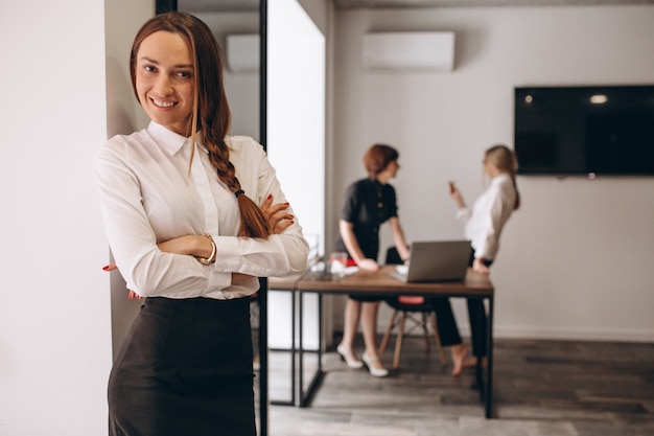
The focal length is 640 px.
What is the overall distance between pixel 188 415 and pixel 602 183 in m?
4.58

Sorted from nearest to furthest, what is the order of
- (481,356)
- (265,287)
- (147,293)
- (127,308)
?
(147,293)
(127,308)
(265,287)
(481,356)

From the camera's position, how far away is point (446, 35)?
5078mm

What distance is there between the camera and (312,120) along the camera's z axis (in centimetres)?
494

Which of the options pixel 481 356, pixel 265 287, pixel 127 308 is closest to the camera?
pixel 127 308

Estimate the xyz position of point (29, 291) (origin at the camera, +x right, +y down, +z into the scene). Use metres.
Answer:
(-0.72, 0.18, 1.55)

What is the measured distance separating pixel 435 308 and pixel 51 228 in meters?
3.13

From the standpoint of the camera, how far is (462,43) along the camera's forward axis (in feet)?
17.2

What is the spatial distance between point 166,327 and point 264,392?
4.37 feet

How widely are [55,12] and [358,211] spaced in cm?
292

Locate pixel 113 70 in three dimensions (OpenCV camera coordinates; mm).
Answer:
(-513, -353, 1527)

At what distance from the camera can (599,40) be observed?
5141 mm

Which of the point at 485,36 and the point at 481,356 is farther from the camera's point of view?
the point at 485,36

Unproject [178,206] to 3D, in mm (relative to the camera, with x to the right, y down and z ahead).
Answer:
(-339, -26, 1449)

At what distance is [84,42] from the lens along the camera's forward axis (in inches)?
58.9

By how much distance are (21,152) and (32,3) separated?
35 cm

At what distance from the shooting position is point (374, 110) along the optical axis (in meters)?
5.38

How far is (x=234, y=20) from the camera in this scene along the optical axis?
2.32 meters

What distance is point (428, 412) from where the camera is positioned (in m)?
3.65

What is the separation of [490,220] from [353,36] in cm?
212

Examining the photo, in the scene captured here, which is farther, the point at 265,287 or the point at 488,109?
the point at 488,109

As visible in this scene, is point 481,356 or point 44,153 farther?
point 481,356

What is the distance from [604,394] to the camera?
3.95m
